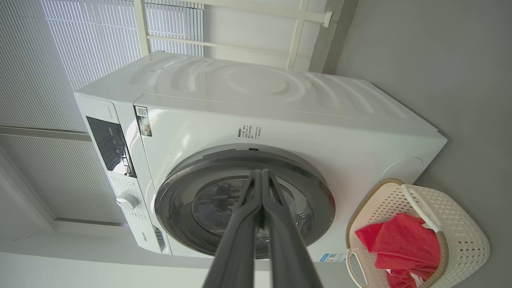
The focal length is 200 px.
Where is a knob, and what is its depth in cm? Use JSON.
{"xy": [127, 201], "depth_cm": 51.9}
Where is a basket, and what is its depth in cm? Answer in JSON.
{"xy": [395, 197], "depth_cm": 47.7}
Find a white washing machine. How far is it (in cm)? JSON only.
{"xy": [196, 120], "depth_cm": 38.4}
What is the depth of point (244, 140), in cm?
41.1
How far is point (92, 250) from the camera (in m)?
1.673
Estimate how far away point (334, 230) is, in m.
0.605
